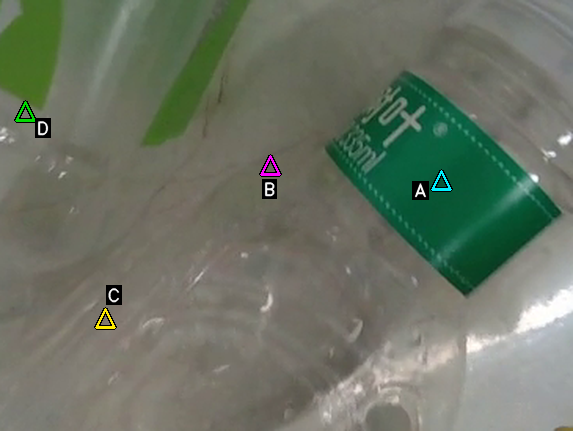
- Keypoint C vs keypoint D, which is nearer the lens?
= keypoint D
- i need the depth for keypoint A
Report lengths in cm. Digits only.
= 9.1
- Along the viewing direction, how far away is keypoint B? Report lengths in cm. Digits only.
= 14.1
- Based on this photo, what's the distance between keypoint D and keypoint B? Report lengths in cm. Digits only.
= 6.4
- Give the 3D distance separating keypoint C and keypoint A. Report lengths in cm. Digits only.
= 9.6
